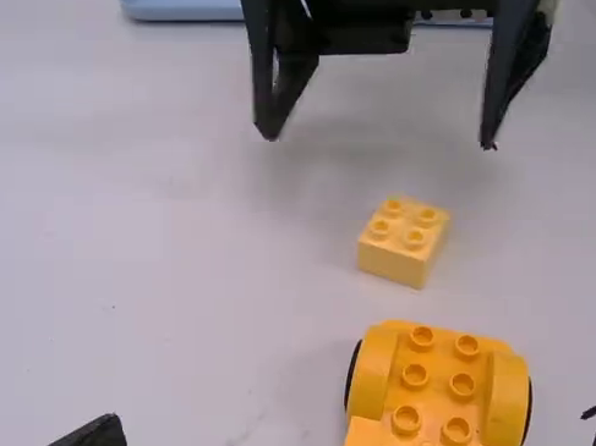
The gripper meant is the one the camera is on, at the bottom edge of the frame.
the block at pixel 403,237 range from camera (centimetres) = 21.4
left or right from the gripper to the block at pixel 403,237 = right
